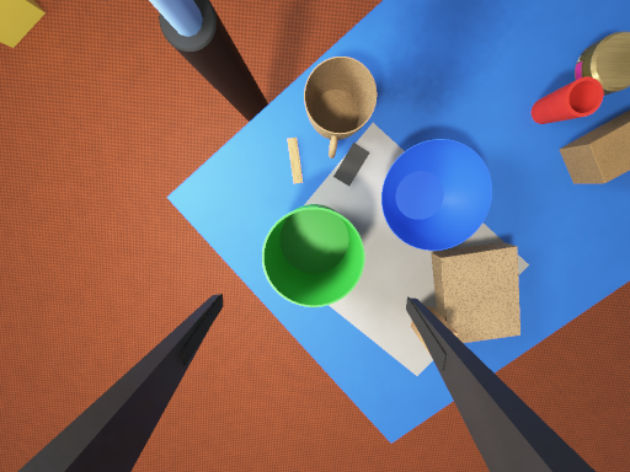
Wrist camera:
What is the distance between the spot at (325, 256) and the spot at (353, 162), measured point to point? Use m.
~0.173 meters.
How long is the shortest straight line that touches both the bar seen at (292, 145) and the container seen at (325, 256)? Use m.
~0.040 meters.
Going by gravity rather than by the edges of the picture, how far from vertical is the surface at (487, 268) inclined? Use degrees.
~90°.
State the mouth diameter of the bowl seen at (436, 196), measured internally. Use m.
~0.165 meters.
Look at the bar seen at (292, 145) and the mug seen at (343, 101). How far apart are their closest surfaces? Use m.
~0.034 meters.
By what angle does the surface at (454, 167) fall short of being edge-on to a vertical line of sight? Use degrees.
~33°.
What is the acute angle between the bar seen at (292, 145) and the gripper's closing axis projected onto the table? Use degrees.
~81°.
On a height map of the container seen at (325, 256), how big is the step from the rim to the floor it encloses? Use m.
~0.136 meters.
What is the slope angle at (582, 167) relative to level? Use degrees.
~90°.
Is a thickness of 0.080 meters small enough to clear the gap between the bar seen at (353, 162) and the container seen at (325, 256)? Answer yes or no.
No.
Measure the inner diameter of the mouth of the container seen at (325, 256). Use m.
~0.132 meters.
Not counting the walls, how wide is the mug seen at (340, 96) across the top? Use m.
~0.095 meters.
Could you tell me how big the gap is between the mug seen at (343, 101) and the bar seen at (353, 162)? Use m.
~0.013 meters.
